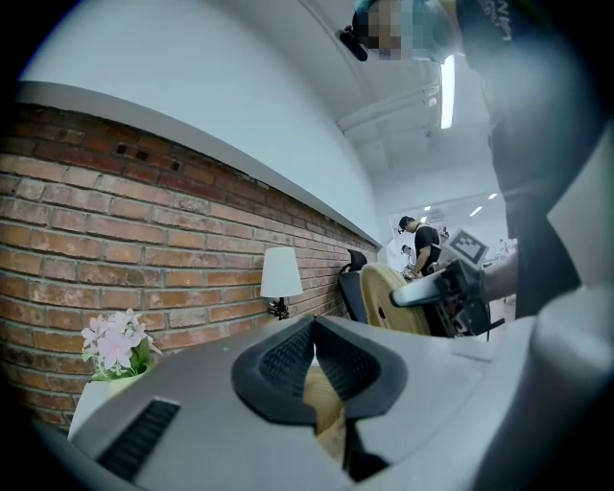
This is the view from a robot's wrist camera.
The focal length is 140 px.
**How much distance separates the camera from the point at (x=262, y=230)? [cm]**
61.5 cm

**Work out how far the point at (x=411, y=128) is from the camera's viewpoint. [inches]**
66.0 in

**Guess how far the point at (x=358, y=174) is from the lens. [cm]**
185.7 cm

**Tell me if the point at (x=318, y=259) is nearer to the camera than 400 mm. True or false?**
false

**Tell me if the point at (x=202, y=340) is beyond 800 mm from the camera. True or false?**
false

